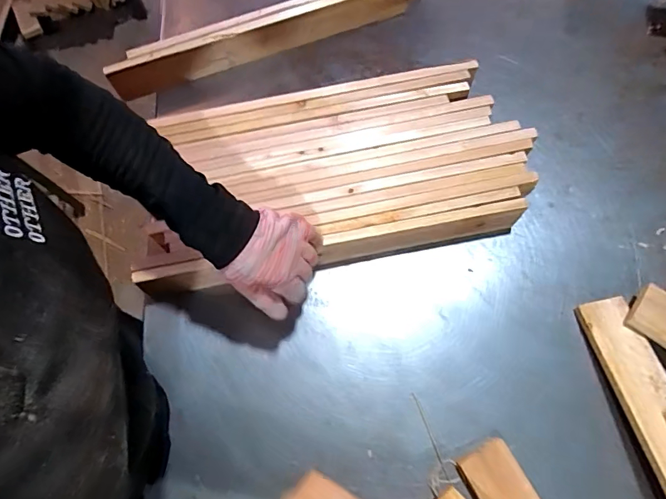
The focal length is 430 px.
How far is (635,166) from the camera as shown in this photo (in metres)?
0.62

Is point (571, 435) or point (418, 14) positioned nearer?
point (571, 435)

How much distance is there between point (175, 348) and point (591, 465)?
1.687ft

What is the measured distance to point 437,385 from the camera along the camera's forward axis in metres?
0.53

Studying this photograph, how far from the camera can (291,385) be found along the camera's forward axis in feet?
1.76

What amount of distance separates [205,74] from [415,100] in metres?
0.33

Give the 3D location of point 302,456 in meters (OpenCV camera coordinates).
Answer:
(-0.036, 0.247, 0.512)

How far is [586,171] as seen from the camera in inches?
24.45

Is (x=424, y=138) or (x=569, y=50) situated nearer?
(x=424, y=138)

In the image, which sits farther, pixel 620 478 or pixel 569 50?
pixel 569 50

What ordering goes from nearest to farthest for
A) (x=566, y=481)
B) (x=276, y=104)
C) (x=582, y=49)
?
(x=566, y=481)
(x=276, y=104)
(x=582, y=49)

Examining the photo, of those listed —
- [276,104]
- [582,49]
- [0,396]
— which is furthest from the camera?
[582,49]

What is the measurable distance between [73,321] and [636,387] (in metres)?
0.57

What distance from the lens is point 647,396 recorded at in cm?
49.1

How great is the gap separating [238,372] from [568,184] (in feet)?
1.73

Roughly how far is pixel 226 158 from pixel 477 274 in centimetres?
37.4

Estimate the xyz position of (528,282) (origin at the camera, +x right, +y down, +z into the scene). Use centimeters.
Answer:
(26.3, 4.4, 57.6)

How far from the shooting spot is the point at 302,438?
0.52m

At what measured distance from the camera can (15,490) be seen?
184 millimetres

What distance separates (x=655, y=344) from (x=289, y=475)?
464 mm

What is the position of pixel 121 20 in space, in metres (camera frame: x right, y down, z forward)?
(-0.802, -0.869, 1.634)

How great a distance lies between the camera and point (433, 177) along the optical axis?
22.13 inches

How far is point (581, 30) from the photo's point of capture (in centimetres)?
69.5
